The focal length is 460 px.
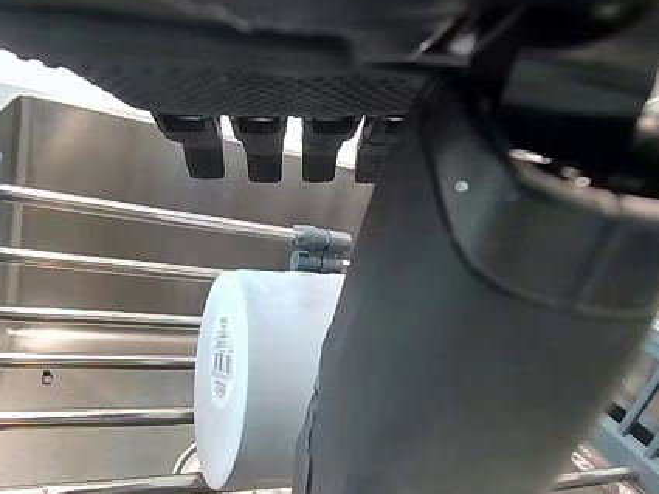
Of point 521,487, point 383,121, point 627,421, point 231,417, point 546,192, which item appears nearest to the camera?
point 546,192

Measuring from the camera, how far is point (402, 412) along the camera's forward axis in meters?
0.069

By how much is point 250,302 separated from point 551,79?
116 mm

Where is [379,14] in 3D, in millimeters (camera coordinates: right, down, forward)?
(5, -24, 48)

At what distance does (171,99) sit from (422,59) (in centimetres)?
4.4

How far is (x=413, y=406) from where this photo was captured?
0.221 feet

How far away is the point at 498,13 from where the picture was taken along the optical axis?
0.152 feet

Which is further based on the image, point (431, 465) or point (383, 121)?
point (383, 121)

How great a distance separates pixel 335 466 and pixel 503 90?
6.9 cm

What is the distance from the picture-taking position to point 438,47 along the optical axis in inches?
2.09

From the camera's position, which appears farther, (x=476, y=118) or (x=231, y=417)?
(x=231, y=417)

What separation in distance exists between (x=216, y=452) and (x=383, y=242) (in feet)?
0.407

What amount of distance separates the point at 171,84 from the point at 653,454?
0.317m

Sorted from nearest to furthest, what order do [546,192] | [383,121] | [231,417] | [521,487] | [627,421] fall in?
1. [546,192]
2. [521,487]
3. [383,121]
4. [231,417]
5. [627,421]

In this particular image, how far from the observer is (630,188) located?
0.055 meters

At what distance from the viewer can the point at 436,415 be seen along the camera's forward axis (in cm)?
6.7

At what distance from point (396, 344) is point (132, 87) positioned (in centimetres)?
5.7

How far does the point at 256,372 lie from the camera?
0.467 feet

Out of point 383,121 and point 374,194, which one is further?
point 383,121

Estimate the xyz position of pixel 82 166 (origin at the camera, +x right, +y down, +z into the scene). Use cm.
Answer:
(-19.7, -6.5, 35.4)

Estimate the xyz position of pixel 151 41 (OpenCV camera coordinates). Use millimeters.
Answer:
(-21, -24, 51)

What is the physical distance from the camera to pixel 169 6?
4.7 centimetres

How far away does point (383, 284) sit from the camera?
66mm
